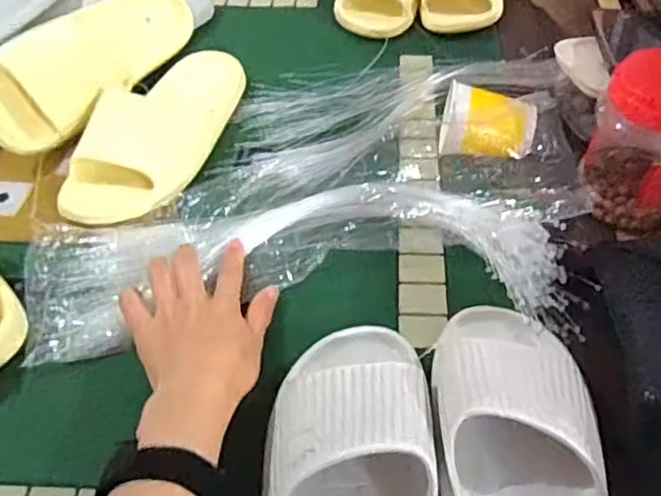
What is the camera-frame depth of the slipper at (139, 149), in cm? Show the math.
Edge pixels: (197, 51), (97, 226)
True span parallel to the image plane ≈ 19.7 cm
Span in the image = √((197 - 97)² + (226 - 51)²) = 202 px
Focal length ≈ 630 px
Distance from the camera = focal length · true span / span in the image = 630 · 19.7 / 202 = 61.4 cm
